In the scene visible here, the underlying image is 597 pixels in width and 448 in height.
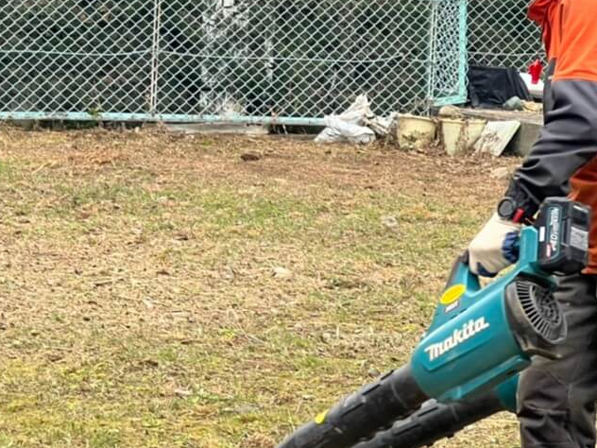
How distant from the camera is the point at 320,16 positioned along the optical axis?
14.3m

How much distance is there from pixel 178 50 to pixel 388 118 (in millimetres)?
1820

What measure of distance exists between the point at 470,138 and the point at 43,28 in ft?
11.4

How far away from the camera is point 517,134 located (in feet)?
44.4

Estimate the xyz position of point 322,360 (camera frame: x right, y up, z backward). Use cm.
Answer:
(10, -57, -726)

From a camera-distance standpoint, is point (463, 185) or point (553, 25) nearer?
point (553, 25)

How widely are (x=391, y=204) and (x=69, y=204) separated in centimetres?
209

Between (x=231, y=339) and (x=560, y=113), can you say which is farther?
(x=231, y=339)

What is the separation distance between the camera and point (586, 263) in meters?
4.20

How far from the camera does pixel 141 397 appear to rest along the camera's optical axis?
6612 millimetres

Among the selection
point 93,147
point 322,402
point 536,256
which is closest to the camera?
point 536,256

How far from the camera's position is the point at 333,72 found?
47.5 ft

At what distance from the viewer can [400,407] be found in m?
4.34

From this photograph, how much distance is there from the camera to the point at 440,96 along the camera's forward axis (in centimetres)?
1465

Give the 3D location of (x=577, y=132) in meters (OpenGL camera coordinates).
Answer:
(0.65, 0.21, -4.06)

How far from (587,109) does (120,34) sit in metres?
10.2

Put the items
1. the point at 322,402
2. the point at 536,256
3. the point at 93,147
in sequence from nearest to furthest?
the point at 536,256 → the point at 322,402 → the point at 93,147

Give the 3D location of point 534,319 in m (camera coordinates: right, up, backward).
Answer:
(0.55, -0.22, -4.03)

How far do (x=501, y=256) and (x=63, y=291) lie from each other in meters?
4.55

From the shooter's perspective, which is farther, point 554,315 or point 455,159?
point 455,159

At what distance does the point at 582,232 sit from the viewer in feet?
13.4

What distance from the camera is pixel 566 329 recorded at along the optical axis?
13.7 feet

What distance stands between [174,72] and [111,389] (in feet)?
25.1
